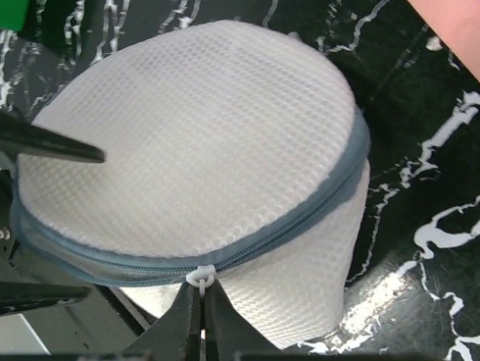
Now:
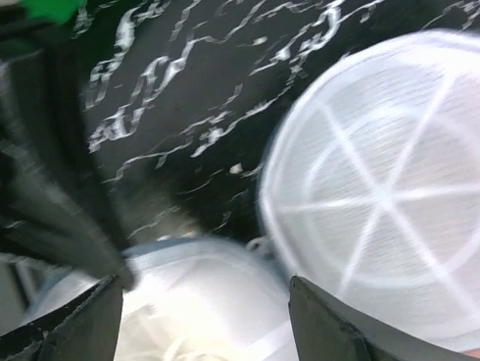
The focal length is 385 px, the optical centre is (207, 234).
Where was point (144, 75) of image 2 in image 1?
[107, 7]
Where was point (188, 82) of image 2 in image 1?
out of view
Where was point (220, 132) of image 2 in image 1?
[189, 18]
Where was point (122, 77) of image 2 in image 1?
[90, 20]
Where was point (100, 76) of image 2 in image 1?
[72, 31]
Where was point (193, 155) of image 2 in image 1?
hidden
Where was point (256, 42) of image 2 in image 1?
out of view
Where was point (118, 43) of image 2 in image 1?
out of view
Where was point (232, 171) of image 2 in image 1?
hidden
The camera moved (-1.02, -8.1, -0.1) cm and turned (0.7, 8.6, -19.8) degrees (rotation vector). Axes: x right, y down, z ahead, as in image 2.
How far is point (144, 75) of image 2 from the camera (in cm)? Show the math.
Same point in image 1: (107, 7)
Lens distortion: small
Without the rotation = (107, 7) rotated by (-0.7, -8.6, 19.8) degrees = (131, -26)
Parallax in y = -26 - 75 = -101 px
Pixels from centre = -26 - 234 = -260 px
Depth = (focal length · move down - pixels from centre · move ahead) / parallax = (385 · (-8.1) - (-260) · (-0.1)) / (-101) = (-3118.5 - 26) / (-101) = -3144.5 / (-101) = 31.1 cm
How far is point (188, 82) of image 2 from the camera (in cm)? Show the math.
Same point in image 1: out of view, so can't triangulate
Estimated depth ≈ 28.8 cm
